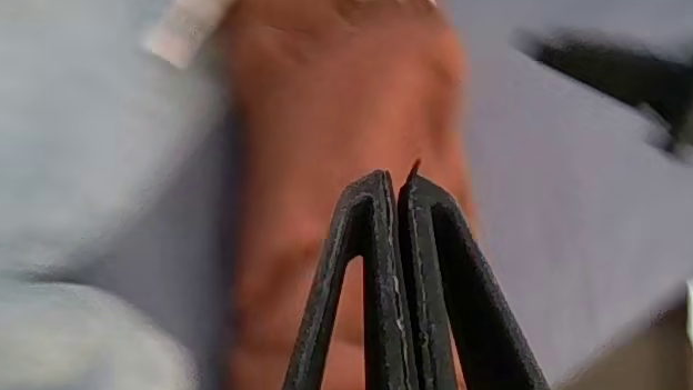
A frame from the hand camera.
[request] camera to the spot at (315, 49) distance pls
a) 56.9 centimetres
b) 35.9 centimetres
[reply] b)
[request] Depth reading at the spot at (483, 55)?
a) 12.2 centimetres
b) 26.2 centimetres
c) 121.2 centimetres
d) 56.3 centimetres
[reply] d)
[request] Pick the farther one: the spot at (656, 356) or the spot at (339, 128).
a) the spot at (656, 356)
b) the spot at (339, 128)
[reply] a)
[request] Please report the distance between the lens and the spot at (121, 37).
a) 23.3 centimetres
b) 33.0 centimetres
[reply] b)
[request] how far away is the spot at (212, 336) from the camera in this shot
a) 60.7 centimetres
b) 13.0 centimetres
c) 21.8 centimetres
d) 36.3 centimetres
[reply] d)
